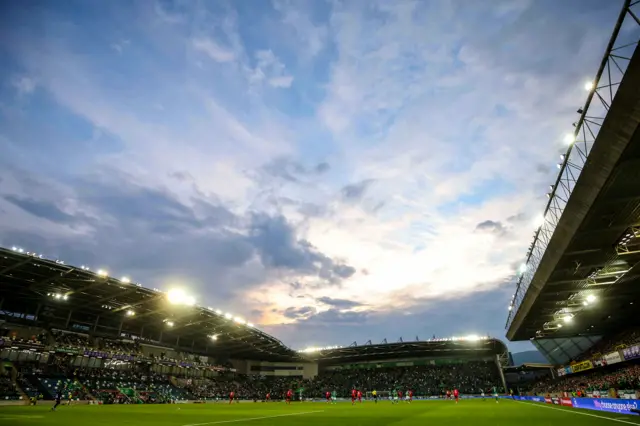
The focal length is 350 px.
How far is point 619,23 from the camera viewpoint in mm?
13273

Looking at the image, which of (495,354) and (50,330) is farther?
(495,354)

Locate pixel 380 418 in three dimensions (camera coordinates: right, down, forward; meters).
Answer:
(3.40, 11.54, 19.45)

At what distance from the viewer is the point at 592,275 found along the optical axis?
101ft

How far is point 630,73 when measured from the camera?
41.6ft

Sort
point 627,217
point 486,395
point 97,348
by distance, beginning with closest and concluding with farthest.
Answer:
point 627,217, point 97,348, point 486,395

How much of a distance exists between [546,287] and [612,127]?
22754 mm

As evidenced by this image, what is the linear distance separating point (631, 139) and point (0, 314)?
66.6m

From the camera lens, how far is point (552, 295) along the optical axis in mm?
35344

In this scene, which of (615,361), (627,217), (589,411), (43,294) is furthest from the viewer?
(43,294)

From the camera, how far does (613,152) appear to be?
15.8 metres

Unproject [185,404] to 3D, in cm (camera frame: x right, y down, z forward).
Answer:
(-1933, 2753, 4978)

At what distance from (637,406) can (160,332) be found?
6882cm

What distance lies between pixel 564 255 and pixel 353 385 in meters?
65.6

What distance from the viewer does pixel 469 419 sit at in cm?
1834

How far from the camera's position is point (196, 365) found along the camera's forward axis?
7081 centimetres

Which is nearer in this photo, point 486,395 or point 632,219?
point 632,219

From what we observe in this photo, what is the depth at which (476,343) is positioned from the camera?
72.9m

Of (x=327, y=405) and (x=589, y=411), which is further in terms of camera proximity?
(x=327, y=405)

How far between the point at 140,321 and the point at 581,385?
6808cm

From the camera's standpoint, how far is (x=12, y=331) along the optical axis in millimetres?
47031

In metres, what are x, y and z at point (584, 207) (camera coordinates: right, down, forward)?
(15.48, -0.32, 20.27)

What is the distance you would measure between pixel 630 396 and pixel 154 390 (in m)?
61.4
